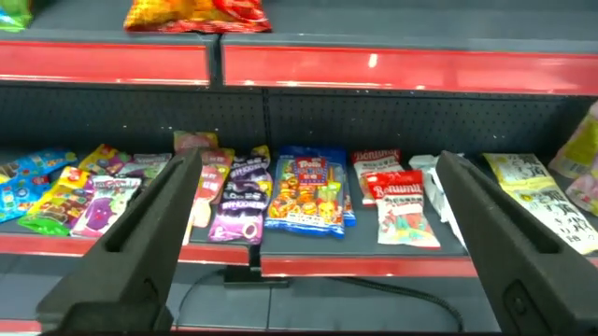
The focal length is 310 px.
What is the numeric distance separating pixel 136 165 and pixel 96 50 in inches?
16.68

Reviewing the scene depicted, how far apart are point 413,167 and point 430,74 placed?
0.422 metres

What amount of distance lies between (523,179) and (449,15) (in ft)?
1.599

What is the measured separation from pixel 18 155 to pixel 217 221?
54.4cm

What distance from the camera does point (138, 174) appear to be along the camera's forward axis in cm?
67.1

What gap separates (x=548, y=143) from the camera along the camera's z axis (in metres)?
0.717

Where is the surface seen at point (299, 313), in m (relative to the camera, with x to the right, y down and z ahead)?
(0.001, 0.367, 0.830)

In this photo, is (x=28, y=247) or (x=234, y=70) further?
(x=28, y=247)

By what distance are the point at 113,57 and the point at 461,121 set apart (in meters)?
0.655

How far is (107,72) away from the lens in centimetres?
31.2

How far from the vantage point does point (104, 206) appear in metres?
0.606

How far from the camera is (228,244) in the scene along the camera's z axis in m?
0.568

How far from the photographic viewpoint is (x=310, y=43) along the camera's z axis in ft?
0.965

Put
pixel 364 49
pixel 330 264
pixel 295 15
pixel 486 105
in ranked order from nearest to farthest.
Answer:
1. pixel 364 49
2. pixel 295 15
3. pixel 330 264
4. pixel 486 105

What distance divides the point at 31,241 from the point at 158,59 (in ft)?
1.777

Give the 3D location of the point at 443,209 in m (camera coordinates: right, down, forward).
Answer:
(0.282, 0.065, 0.605)

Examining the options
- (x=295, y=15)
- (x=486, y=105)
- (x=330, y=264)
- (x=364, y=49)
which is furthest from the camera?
(x=486, y=105)

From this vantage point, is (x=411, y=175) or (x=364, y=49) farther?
(x=411, y=175)

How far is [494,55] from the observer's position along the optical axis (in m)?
0.293

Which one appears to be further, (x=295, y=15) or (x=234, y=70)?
(x=295, y=15)

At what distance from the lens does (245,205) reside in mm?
612

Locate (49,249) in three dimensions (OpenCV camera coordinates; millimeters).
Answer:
(-490, 143, 605)

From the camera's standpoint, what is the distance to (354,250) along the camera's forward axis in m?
0.568
